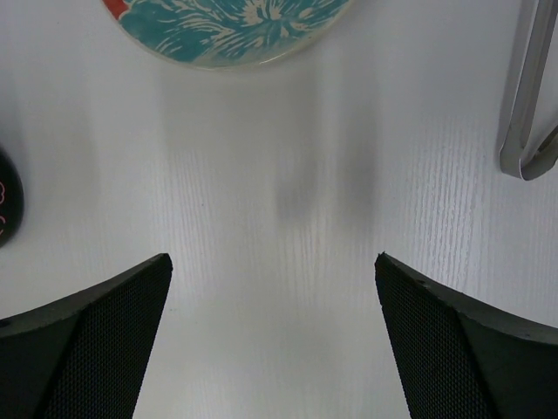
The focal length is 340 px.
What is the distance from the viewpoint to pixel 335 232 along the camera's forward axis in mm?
248

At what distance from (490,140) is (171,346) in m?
0.30

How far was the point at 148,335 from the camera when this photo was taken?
124 mm

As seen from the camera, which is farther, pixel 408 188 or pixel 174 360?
pixel 174 360

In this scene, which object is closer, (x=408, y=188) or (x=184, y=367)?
(x=408, y=188)

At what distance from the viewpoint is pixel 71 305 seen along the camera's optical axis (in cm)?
8.8

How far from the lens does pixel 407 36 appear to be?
0.702ft

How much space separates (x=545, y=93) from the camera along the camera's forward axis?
0.20 metres

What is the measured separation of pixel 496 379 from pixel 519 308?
19.9cm

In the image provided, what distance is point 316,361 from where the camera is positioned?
0.27 meters

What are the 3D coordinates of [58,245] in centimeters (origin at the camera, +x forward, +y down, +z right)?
(31.4, 3.1, -20.4)

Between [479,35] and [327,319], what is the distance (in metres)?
0.21

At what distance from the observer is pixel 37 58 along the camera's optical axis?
0.930ft

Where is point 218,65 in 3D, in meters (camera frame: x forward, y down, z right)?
(0.223, -0.097, -0.040)

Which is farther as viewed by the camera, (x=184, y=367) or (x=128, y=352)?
(x=184, y=367)

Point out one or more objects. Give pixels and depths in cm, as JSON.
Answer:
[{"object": "plate", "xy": [228, 26], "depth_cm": 22.8}]

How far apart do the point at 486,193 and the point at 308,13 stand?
0.16 metres

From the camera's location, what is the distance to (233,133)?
0.25m
